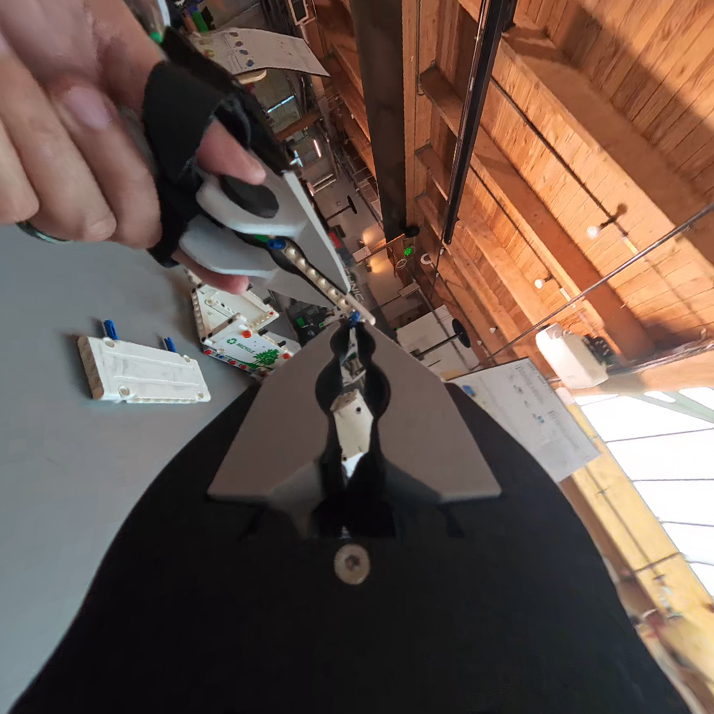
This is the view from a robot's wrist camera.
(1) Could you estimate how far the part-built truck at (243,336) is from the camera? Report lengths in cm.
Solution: about 28.2cm
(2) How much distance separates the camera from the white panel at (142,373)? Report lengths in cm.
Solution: about 19.2cm
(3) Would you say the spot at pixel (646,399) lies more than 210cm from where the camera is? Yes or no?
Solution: yes
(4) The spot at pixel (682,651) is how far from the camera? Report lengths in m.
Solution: about 4.538m
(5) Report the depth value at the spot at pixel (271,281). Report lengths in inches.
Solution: about 6.7in
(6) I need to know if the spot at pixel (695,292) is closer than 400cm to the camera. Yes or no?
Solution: yes
